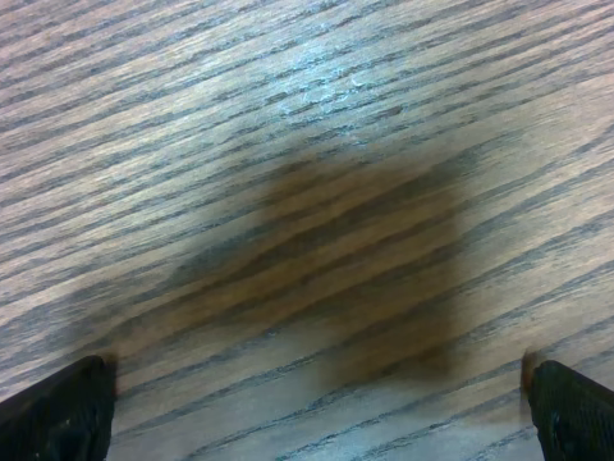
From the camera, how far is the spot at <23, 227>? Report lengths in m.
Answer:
0.099 m
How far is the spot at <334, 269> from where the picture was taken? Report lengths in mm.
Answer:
96 mm
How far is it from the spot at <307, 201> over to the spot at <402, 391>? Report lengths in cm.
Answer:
5.0 cm
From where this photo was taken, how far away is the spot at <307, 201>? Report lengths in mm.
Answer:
95 mm
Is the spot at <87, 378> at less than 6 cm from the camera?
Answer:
No
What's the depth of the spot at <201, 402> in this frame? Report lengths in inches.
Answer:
4.0 in
